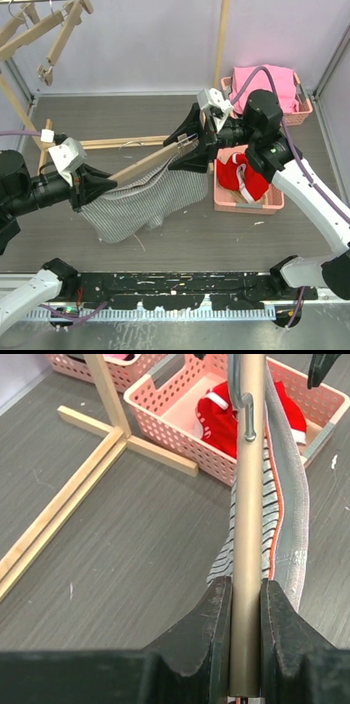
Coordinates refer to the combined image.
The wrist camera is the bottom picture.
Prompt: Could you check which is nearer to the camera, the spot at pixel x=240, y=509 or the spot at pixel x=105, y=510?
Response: the spot at pixel x=240, y=509

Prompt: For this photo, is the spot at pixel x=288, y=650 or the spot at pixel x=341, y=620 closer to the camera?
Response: the spot at pixel x=288, y=650

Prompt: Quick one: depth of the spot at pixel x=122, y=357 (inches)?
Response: 28.0 inches

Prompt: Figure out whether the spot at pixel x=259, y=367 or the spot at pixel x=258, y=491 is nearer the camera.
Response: the spot at pixel x=258, y=491

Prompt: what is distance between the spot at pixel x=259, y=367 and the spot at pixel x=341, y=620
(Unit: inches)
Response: 16.6 inches

